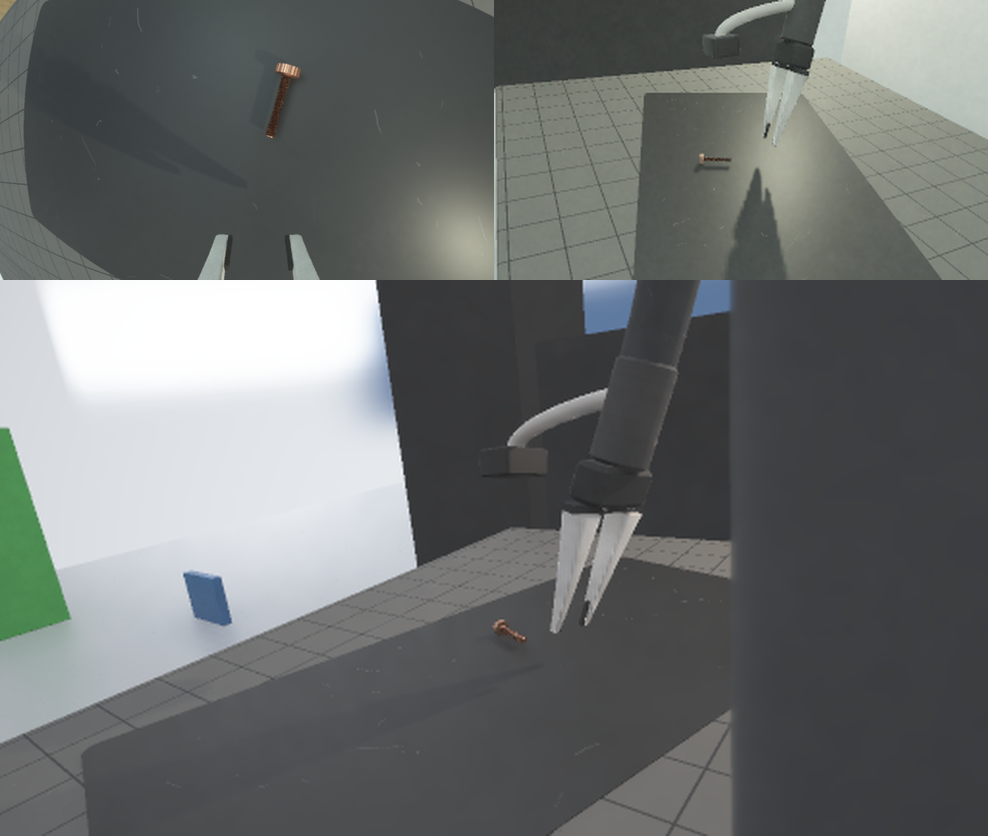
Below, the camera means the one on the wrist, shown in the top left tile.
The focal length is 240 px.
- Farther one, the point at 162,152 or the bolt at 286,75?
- The point at 162,152
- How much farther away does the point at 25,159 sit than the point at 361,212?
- 9.5 centimetres
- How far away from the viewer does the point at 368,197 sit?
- 13.5 centimetres
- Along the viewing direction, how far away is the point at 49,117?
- 20.4 centimetres
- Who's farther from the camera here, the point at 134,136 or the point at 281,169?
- The point at 134,136
